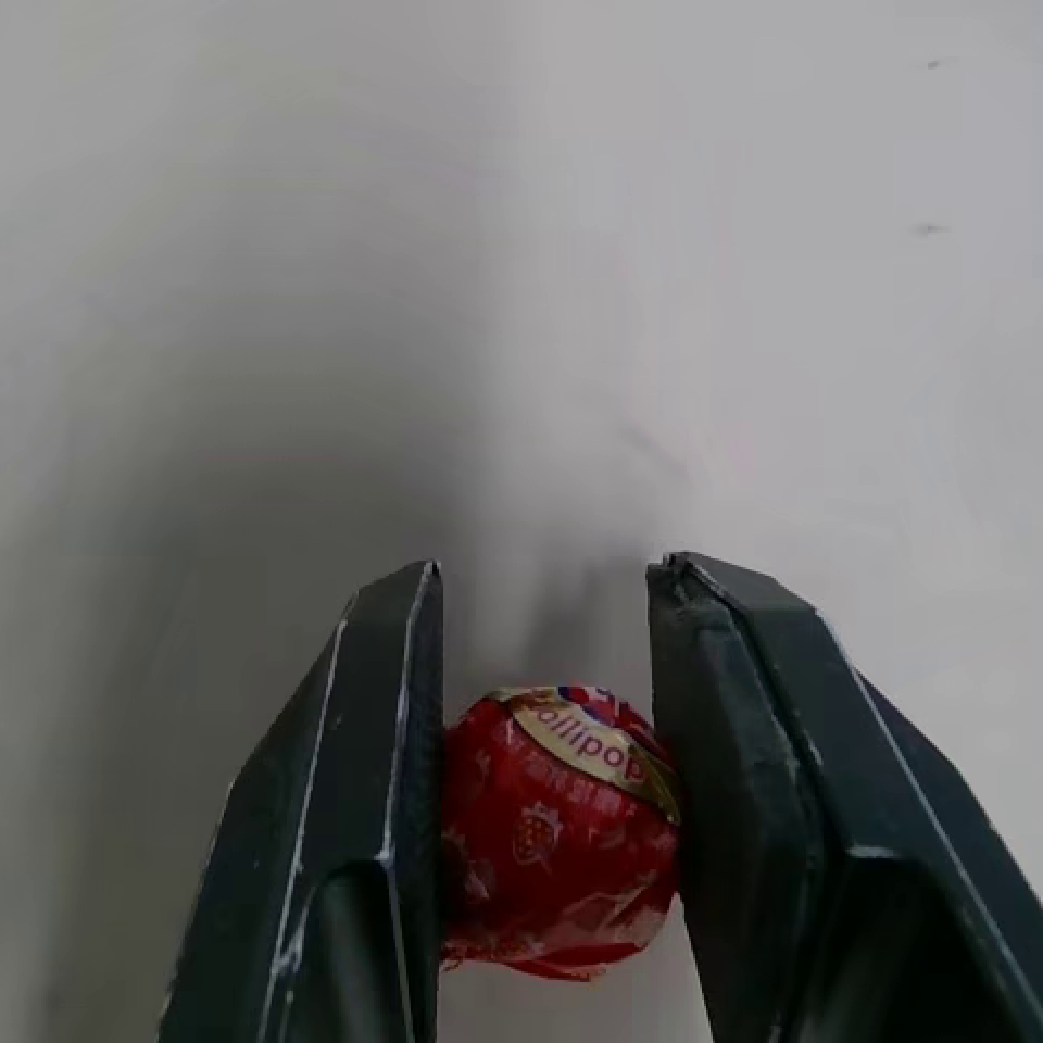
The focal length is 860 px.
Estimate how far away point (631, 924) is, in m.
0.077
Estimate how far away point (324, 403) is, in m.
0.122
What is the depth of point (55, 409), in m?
0.119
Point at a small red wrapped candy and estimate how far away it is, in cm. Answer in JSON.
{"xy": [561, 824], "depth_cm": 7.6}
